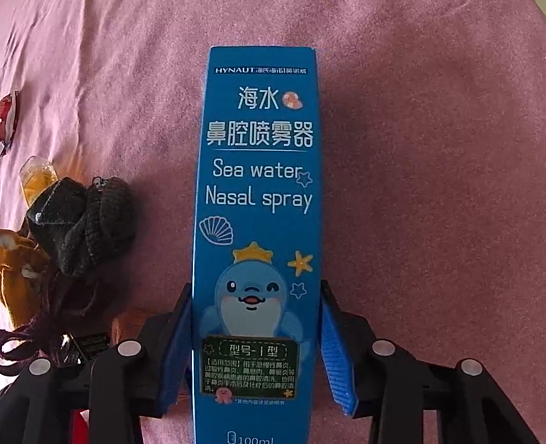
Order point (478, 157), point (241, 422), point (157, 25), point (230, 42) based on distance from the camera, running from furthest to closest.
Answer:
point (157, 25) → point (230, 42) → point (478, 157) → point (241, 422)

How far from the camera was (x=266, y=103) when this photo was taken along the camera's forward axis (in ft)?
0.370

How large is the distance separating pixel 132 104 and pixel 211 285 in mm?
163

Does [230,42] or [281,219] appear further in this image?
[230,42]

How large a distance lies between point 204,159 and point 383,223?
86 mm

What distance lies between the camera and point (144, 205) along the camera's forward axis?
187mm

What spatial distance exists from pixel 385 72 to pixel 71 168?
246 millimetres

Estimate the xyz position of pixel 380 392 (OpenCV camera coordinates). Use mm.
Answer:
(29, 44, 69)

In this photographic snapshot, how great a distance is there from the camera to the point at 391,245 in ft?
0.454

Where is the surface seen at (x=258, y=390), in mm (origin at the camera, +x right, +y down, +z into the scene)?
(-5, 62, 101)

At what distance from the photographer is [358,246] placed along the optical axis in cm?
14.3

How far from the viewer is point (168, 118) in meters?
0.185

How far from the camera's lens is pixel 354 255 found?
0.144m

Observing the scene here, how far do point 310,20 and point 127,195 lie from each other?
0.154 metres

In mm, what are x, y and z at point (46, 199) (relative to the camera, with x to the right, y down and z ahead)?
(-142, -13, 156)

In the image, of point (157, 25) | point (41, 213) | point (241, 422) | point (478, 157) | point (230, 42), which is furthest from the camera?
point (157, 25)

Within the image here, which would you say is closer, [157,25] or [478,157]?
[478,157]

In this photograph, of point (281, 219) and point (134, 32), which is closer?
point (281, 219)

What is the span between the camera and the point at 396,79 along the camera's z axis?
5.58 inches

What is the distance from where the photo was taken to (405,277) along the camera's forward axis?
135 millimetres

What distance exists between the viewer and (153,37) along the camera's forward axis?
197mm

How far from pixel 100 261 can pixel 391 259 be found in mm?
158

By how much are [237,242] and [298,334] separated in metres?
0.039
